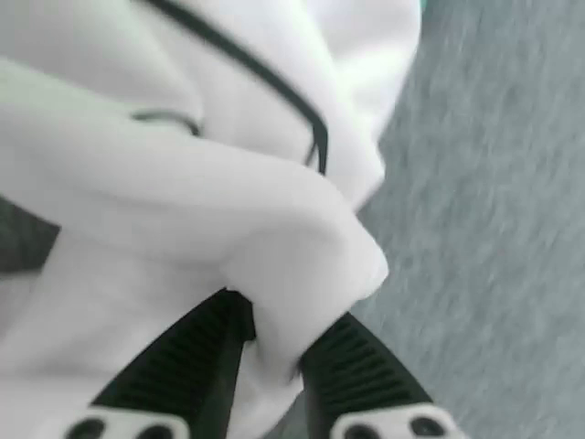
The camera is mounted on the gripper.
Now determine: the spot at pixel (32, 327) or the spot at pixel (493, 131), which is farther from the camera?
the spot at pixel (493, 131)
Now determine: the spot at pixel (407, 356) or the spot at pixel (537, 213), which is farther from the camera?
the spot at pixel (537, 213)
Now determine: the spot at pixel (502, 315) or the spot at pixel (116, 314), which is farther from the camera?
the spot at pixel (502, 315)
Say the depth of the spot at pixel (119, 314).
~5 in
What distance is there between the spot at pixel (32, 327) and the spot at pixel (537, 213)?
~10 in
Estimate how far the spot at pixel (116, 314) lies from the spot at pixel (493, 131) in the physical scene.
~8 in
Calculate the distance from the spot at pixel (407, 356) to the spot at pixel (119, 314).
~6 in
